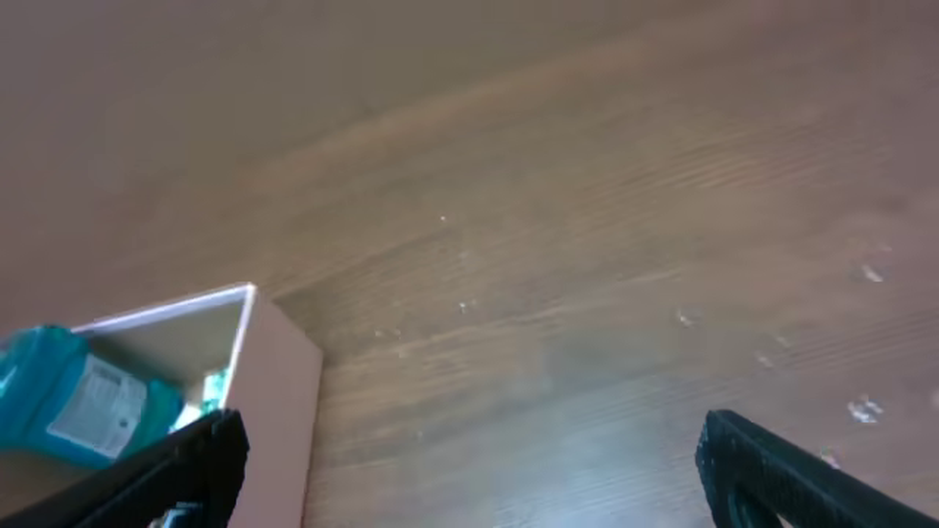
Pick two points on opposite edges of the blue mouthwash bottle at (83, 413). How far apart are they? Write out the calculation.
True span: about 7.2 cm
Edges: (74, 461), (95, 356)
Span in pixels = sqrt((95 - 74)^2 + (461 - 356)^2) = 107 px
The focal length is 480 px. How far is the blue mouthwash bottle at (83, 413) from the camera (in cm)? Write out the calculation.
Depth = focal length * true span / span in pixels = 480 * 7.2 / 107 = 32.3 cm
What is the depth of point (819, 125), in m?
0.41
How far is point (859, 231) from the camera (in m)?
0.34
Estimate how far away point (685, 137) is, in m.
0.45
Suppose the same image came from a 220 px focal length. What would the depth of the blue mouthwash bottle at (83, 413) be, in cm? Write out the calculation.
Depth = focal length * true span / span in pixels = 220 * 7.2 / 107 = 14.8 cm
